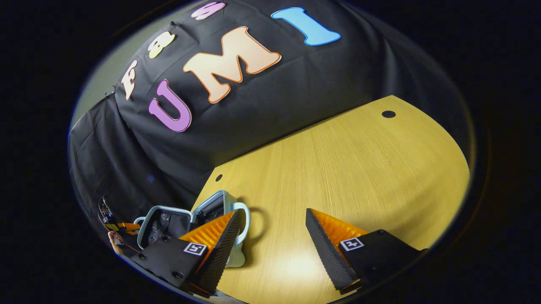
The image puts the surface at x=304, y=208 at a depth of 11.9 inches.
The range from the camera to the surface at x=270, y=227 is 12.0 inches.
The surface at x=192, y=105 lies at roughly 20.4 inches from the camera.
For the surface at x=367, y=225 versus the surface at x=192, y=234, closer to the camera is the surface at x=192, y=234.
